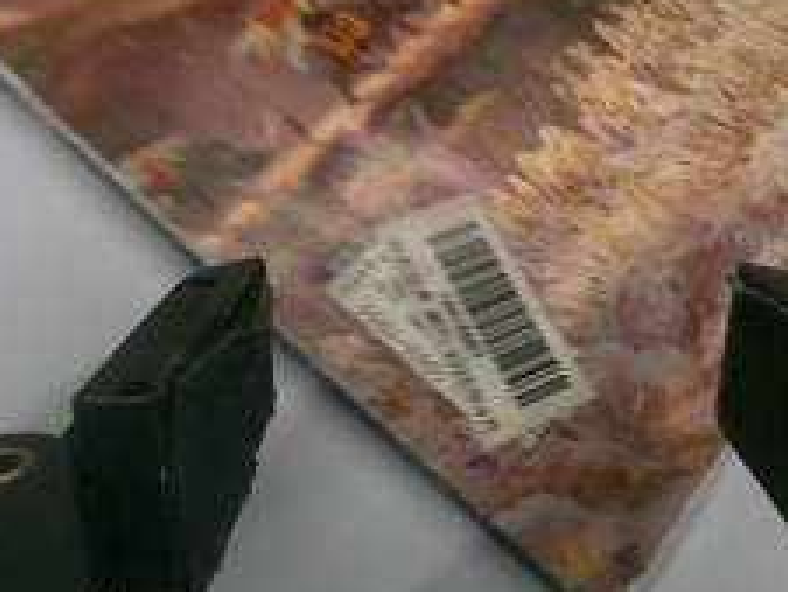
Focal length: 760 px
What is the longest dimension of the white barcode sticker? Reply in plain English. 4.3 centimetres or so.
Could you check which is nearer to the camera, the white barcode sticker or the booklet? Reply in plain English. The white barcode sticker, it seems.
